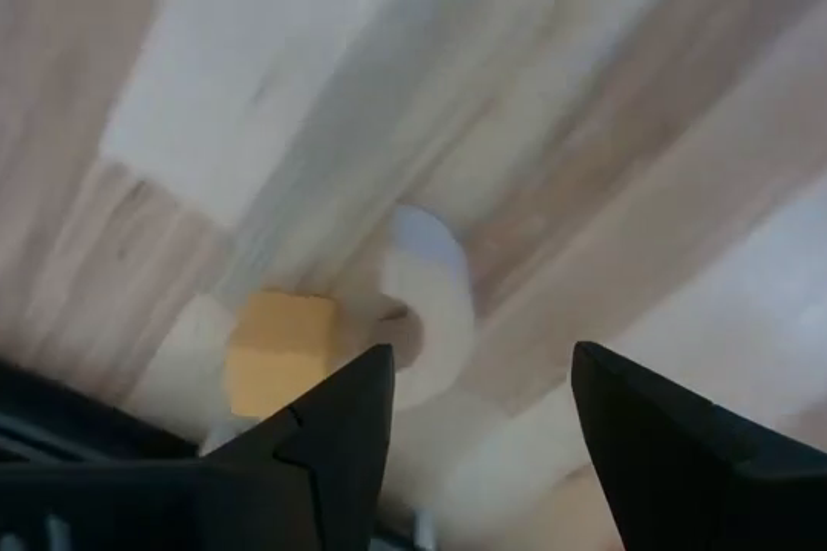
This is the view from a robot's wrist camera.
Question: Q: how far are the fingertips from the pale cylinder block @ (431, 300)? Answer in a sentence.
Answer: The pale cylinder block @ (431, 300) is located 44 mm from the end effector's fingertips.

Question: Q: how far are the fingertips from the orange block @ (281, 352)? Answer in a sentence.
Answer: The orange block @ (281, 352) is located 72 mm from the end effector's fingertips.

